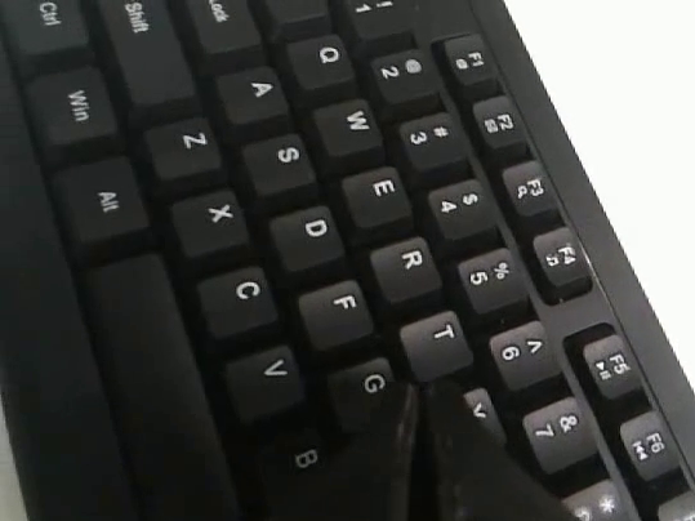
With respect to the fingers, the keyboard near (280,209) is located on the left.
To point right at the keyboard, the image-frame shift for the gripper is up.
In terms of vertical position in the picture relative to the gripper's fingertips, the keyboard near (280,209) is further up.
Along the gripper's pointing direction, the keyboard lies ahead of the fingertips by 4 centimeters.
